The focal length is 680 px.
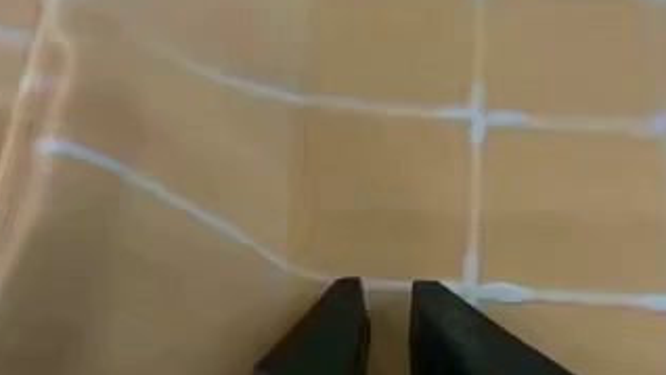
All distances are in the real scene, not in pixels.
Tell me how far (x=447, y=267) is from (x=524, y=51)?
0.164 feet

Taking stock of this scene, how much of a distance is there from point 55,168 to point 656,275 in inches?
4.39

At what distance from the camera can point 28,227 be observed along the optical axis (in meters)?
0.118

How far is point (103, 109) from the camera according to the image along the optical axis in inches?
4.93

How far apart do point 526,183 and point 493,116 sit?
0.051 feet

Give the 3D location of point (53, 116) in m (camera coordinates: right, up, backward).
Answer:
(-0.052, 0.013, -0.124)

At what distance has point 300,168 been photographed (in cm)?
13.2

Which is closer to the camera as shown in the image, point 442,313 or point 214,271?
point 442,313

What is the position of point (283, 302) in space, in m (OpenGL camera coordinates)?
(-0.009, -0.021, -0.123)

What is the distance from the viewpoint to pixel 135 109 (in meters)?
0.128

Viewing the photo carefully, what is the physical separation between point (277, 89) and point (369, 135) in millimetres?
21

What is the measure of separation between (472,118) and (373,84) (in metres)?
0.021

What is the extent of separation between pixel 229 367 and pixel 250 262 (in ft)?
0.062

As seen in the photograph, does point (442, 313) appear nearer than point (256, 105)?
Yes

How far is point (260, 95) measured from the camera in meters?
0.138

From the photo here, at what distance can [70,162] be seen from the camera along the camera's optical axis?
121 mm

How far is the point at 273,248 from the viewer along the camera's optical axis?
12.6 cm

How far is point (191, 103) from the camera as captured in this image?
0.132m

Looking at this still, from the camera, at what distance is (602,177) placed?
0.132 m

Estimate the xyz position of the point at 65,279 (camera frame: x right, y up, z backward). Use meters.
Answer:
(-0.047, -0.016, -0.118)
